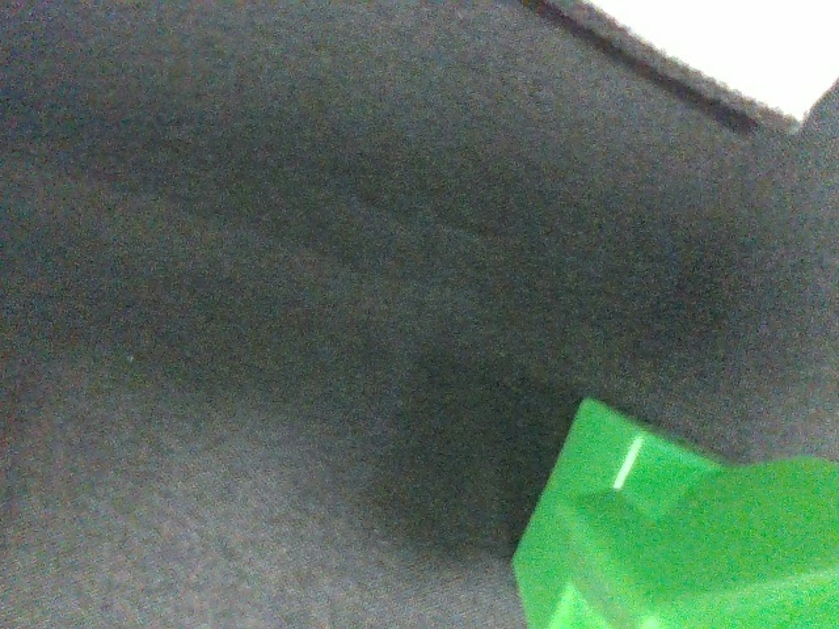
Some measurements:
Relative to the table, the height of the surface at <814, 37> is 1.8 cm.
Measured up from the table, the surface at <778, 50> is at 1.6 cm.
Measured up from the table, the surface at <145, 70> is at 0.0 cm.
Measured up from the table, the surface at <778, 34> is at 1.7 cm.
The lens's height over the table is 13.4 cm.
